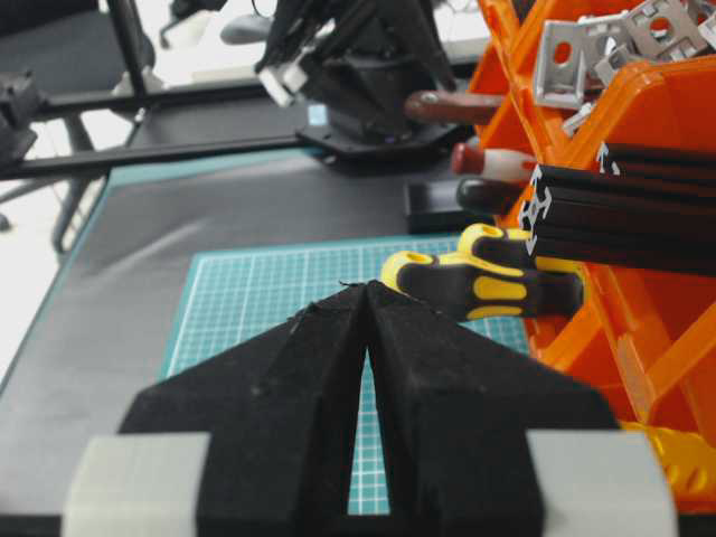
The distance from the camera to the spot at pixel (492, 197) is 37 cm.
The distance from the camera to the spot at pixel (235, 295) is 58 cm.
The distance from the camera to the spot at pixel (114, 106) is 87 cm.
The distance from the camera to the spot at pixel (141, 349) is 55 cm.
